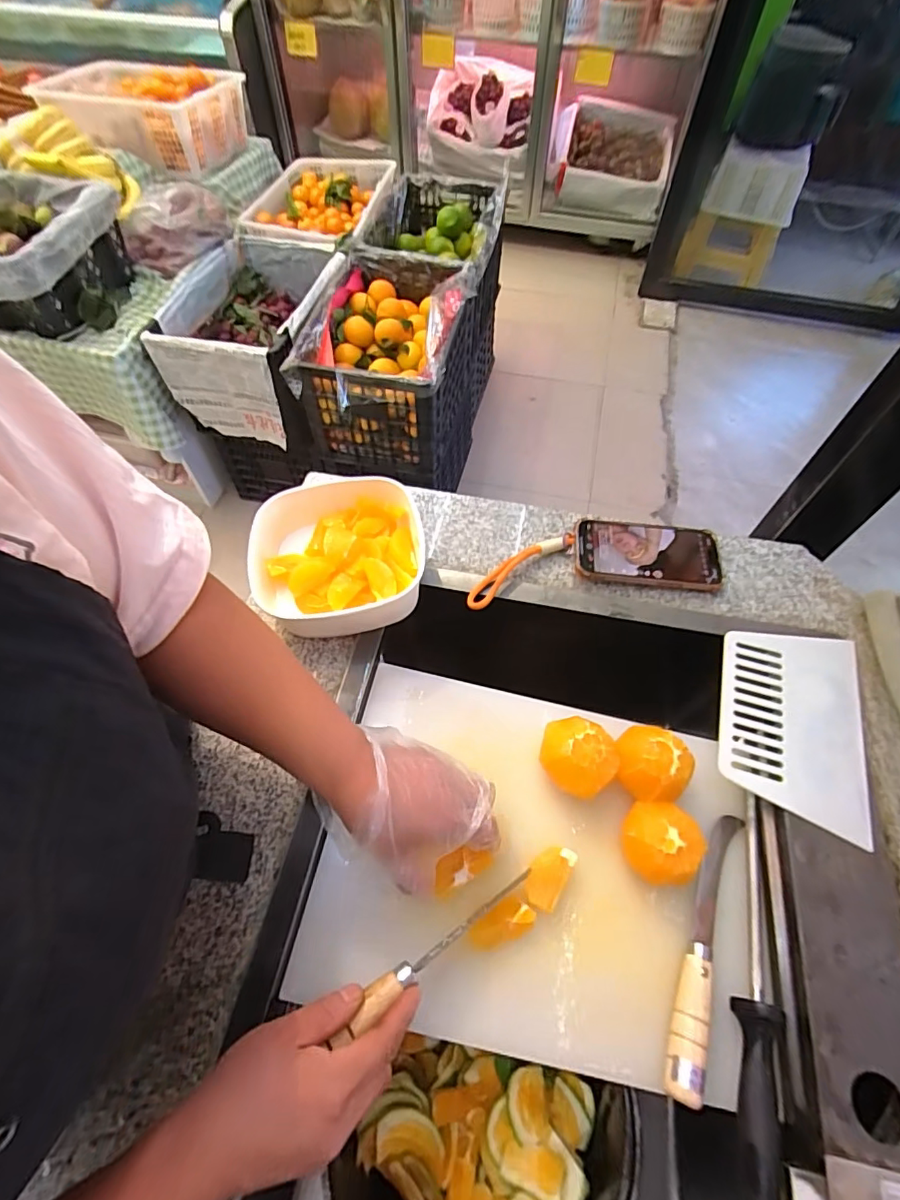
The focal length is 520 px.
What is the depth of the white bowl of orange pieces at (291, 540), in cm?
51.3
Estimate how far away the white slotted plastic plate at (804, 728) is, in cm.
45.8
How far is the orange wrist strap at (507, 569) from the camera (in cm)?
53.2
